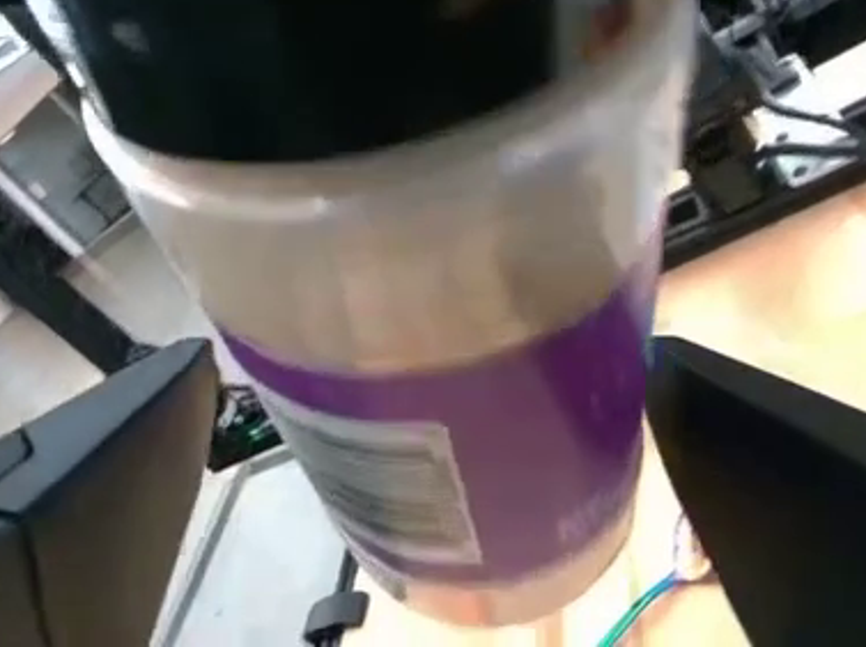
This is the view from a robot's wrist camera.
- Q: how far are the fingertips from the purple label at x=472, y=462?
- About 1.4 inches.
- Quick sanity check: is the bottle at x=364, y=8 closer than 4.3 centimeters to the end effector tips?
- Nope.
